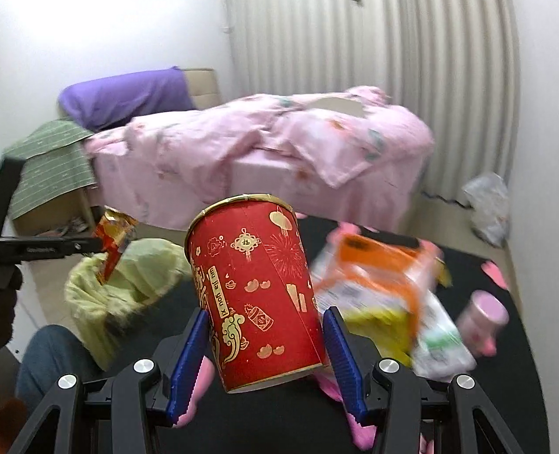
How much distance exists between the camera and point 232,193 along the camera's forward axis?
767 mm

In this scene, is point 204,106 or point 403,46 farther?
point 204,106

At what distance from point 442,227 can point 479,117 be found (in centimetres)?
96.8

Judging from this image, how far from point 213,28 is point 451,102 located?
2.407m

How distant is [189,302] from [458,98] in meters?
2.263

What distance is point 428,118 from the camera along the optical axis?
71.09 inches

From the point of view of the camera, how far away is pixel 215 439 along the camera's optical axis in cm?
17.6

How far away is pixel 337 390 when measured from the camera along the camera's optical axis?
216 millimetres

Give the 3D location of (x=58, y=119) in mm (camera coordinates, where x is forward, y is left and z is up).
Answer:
(1385, 1596, 842)

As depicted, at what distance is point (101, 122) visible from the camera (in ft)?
5.116

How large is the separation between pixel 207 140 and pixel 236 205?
66.0 centimetres

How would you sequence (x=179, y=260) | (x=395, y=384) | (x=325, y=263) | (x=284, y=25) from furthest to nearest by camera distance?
(x=284, y=25), (x=179, y=260), (x=325, y=263), (x=395, y=384)

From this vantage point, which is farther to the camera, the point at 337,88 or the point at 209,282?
the point at 337,88

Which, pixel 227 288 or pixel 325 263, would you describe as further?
pixel 325 263

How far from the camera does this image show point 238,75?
266.8 centimetres

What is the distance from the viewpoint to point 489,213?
1.354 metres

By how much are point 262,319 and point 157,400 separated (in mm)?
57

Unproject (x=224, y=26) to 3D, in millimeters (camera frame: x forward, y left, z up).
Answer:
(2378, 572, 2266)

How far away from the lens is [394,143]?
2.073ft

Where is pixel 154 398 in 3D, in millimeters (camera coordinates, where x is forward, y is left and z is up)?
(60, 35, -49)

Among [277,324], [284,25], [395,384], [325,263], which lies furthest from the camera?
[284,25]

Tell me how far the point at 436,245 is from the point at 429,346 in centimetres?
29.8

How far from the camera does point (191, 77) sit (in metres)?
2.188
